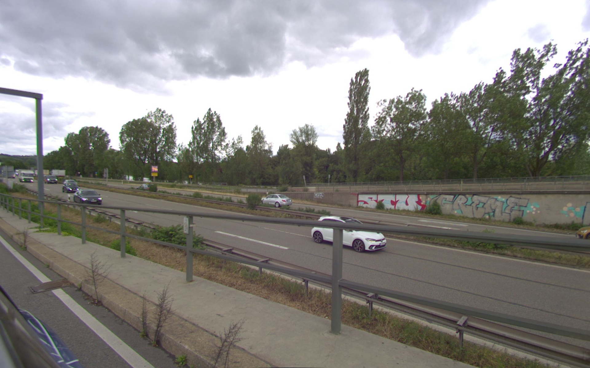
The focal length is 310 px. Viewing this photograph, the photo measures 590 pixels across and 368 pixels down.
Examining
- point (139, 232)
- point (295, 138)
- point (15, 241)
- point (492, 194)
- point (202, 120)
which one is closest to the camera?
point (15, 241)

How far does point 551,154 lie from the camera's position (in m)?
41.8

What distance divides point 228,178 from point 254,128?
578 inches

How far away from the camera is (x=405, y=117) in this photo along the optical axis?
131 ft

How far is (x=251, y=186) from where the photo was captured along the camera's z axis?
74692 millimetres

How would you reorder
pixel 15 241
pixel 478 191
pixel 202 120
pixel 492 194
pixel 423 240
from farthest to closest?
pixel 202 120
pixel 478 191
pixel 492 194
pixel 423 240
pixel 15 241

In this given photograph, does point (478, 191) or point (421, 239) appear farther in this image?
point (478, 191)

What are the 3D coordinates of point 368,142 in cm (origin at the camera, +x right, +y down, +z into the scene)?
(1152, -584, 4547)

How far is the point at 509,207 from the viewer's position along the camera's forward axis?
27496mm

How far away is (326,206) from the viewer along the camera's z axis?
38.9 m

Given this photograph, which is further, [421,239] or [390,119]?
[390,119]

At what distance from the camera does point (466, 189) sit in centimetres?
3542

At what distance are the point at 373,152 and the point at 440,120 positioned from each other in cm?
922

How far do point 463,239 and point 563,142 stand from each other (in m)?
32.2

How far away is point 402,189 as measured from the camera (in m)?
40.3

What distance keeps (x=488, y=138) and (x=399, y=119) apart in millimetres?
10863

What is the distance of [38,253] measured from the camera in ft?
23.3

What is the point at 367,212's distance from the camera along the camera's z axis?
111 feet

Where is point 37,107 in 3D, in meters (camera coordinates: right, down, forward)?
(-15.76, -4.57, 19.11)

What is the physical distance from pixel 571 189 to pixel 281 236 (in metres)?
29.7

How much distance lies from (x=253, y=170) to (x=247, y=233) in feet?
178

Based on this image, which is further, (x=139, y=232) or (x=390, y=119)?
(x=390, y=119)

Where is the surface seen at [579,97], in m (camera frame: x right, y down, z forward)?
(31.18, -9.02, 33.11)
